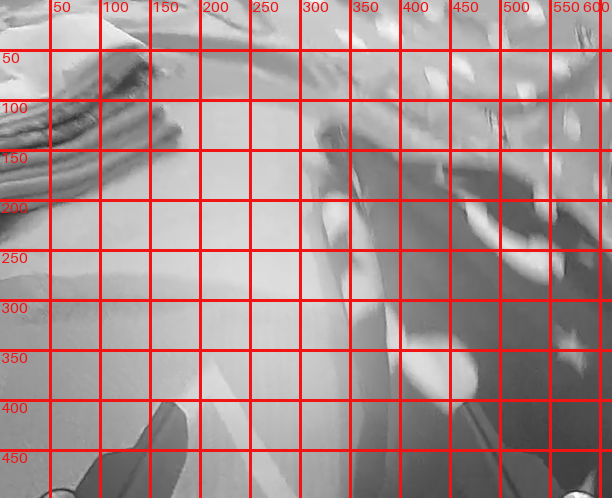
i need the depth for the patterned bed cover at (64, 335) The camera is 188 mm from the patterned bed cover at (64, 335).
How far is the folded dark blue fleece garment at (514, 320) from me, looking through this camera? 196 mm, roughly.
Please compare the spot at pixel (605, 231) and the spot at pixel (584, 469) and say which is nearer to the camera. Looks like the spot at pixel (584, 469).
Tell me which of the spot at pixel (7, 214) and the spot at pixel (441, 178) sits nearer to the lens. The spot at pixel (7, 214), I think.
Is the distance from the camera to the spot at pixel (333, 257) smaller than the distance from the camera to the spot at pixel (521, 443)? No.
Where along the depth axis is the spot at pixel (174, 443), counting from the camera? Close to 103 mm.
